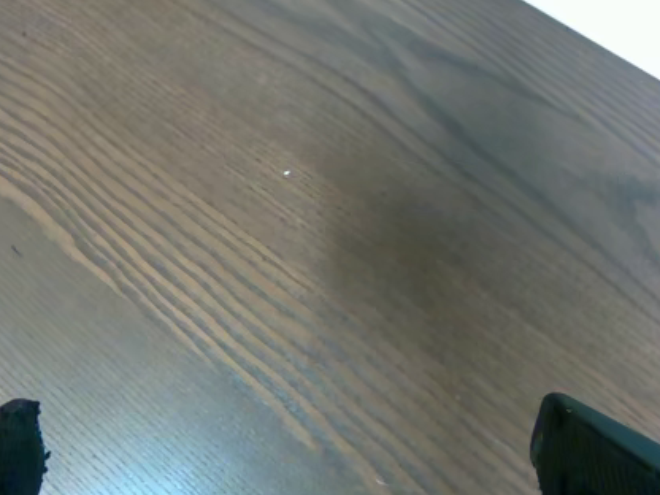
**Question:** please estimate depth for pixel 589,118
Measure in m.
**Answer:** It's about 0.382 m away.

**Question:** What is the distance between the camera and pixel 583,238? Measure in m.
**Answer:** The camera is 0.356 m from pixel 583,238.

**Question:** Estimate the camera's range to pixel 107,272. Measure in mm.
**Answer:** The camera is 318 mm from pixel 107,272.

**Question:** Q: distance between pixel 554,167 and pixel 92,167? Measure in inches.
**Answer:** Close to 12.4 in.

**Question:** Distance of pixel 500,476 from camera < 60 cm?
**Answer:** Yes

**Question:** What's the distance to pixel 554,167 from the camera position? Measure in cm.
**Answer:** Maybe 36.9 cm.

